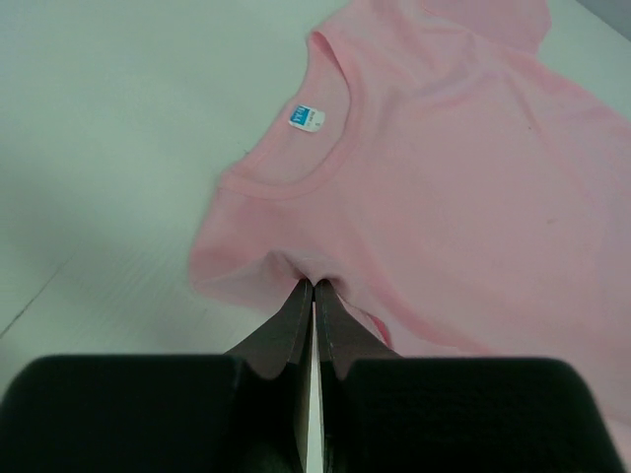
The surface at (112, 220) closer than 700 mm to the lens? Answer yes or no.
yes
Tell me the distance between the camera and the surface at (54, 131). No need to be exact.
293 mm
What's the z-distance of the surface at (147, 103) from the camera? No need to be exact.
315 mm
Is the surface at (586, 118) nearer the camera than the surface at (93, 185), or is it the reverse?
the surface at (93, 185)
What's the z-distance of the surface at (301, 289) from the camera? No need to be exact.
130 mm
